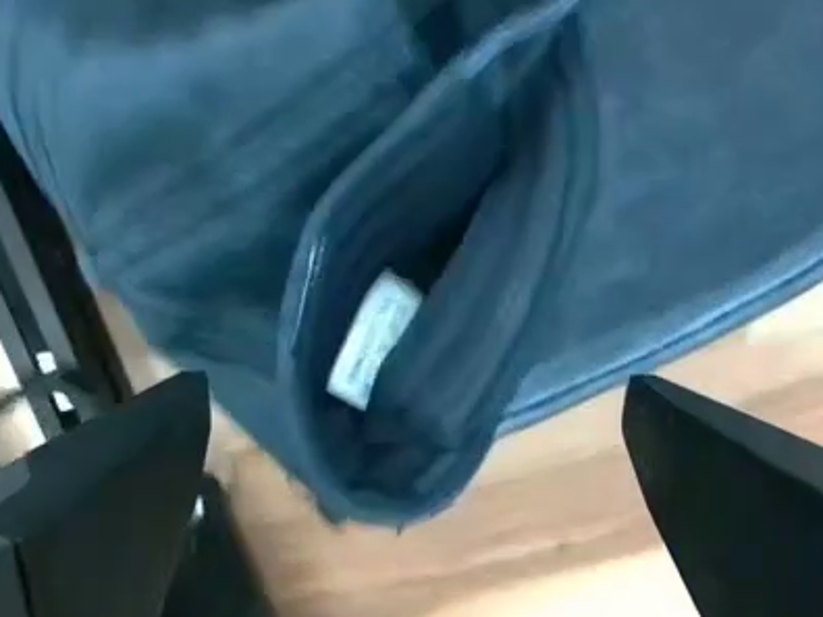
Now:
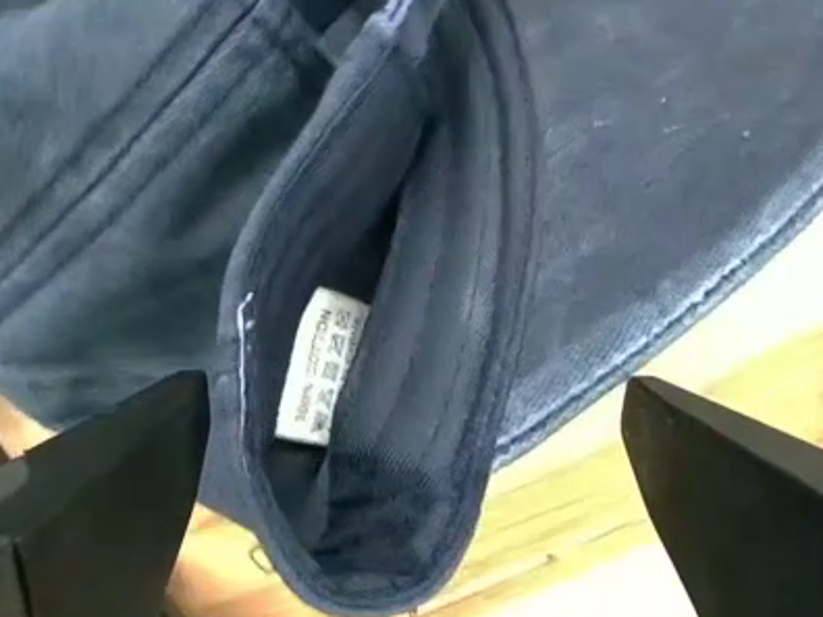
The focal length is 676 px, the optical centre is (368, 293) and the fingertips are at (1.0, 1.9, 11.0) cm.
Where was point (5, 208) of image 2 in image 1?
[177, 169]
